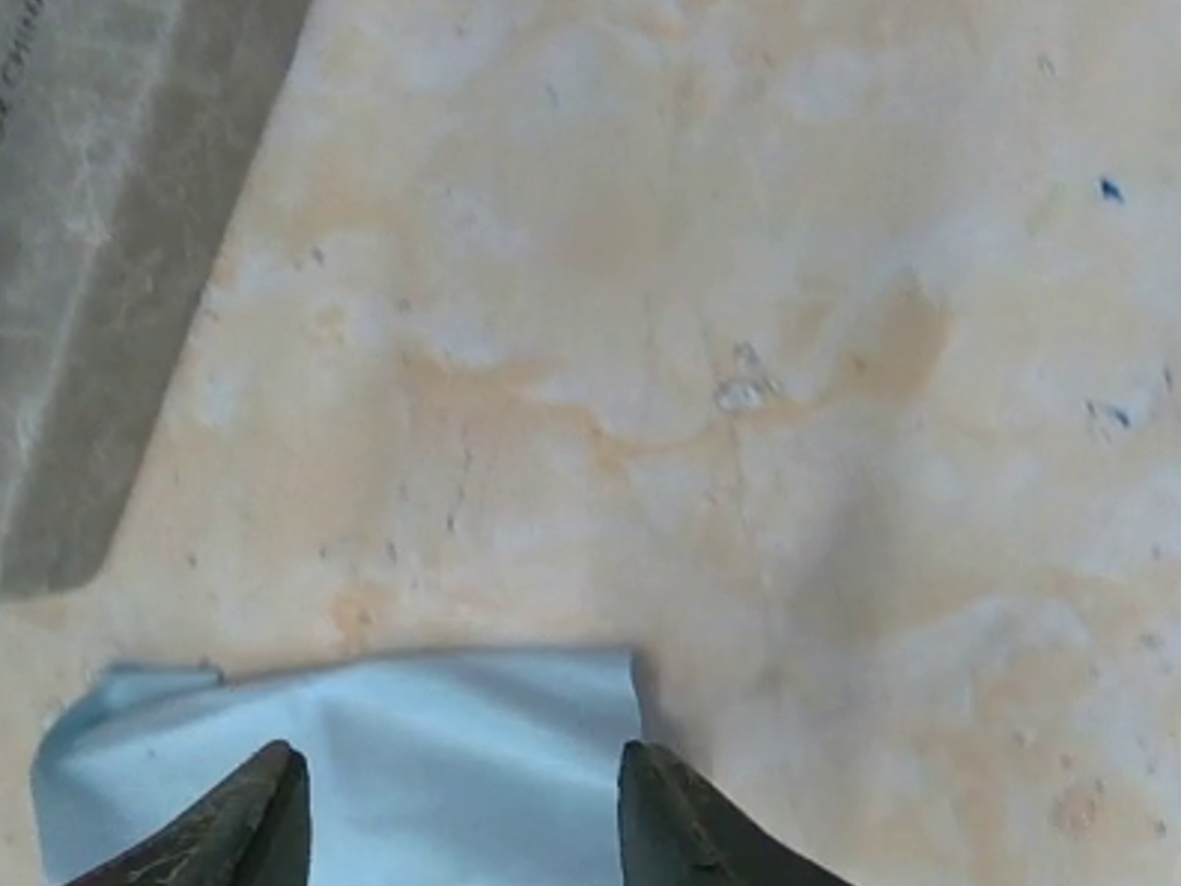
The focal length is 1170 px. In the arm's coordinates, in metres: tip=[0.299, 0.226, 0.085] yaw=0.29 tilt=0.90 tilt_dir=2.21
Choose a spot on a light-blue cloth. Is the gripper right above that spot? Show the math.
Light-blue cloth: at (460, 762)
Going straight down, the gripper lands at: (622, 703)
Offset right in the image ≈ -0.031 m
Offset up in the image ≈ -0.013 m
Image right, in the arm's axes = (cos(yaw), sin(yaw)) = (cos(0.29), sin(0.29)) = (0.958, 0.286)
Image up, in the arm's axes = (-sin(yaw), cos(yaw)) = (-0.286, 0.958)
Move = offset right · image right + offset up · image up = -0.031 · (0.958, 0.286) + (-0.013) · (-0.286, 0.958) = (-0.026, -0.021) m
Target = tip + move = (0.299, 0.226) + (-0.026, -0.021) = (0.273, 0.205) m
Distance to move = √((-0.026)² + (-0.021)²) = 0.033 m
Lined up (within 0.02 m)? 0.033 ≥ 0.02, so no
